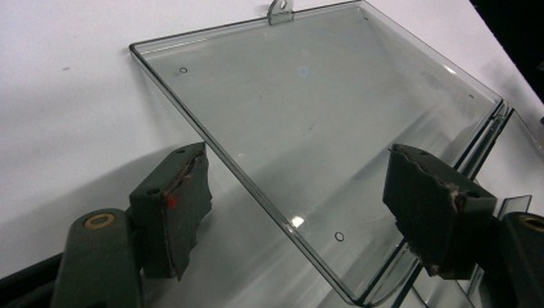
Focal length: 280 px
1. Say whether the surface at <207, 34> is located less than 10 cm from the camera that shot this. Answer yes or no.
No
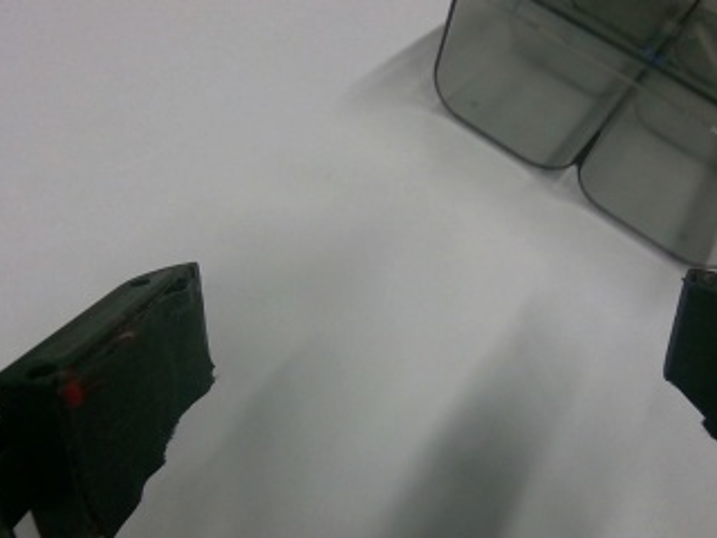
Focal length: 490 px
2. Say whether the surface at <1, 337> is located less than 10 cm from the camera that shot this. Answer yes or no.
No
